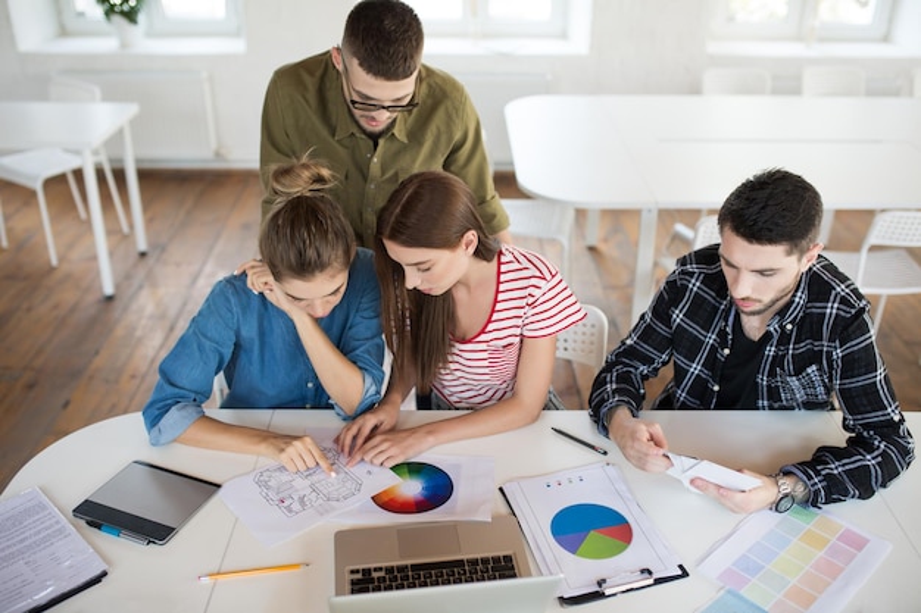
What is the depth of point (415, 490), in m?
1.590
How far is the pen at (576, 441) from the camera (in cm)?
174.8
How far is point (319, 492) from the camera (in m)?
1.589
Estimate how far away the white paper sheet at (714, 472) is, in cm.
153.7
